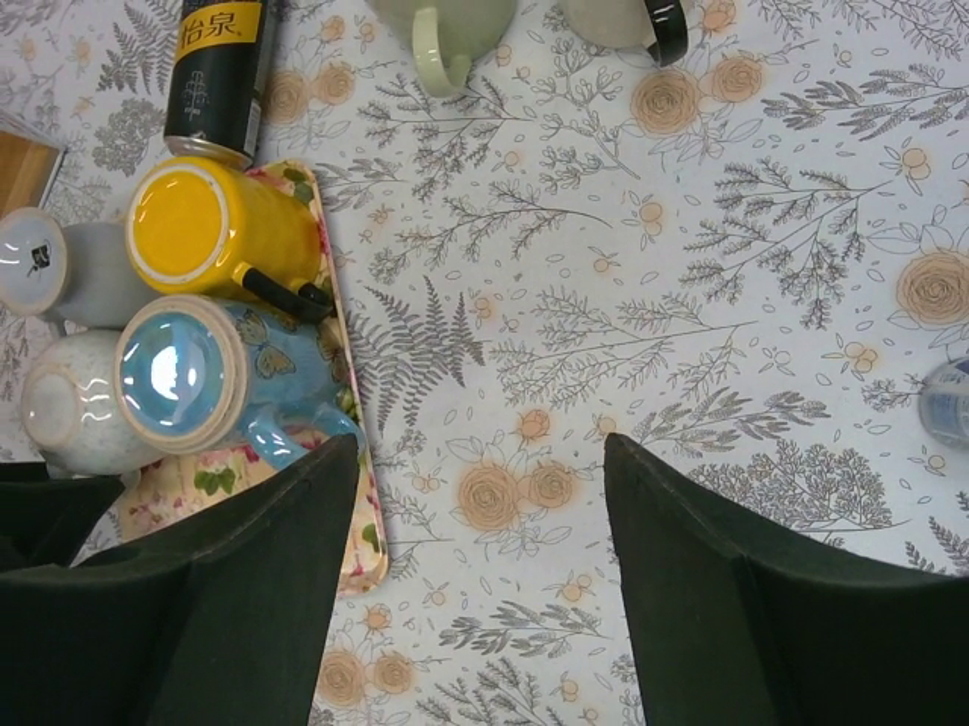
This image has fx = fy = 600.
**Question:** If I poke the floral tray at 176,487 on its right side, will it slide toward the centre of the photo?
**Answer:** no

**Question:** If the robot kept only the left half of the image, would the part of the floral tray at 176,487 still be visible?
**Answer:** yes

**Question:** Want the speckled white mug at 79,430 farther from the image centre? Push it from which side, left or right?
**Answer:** right

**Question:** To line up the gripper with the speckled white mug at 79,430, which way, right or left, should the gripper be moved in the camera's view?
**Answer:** left

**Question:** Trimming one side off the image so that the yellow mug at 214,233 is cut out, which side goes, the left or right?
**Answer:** left

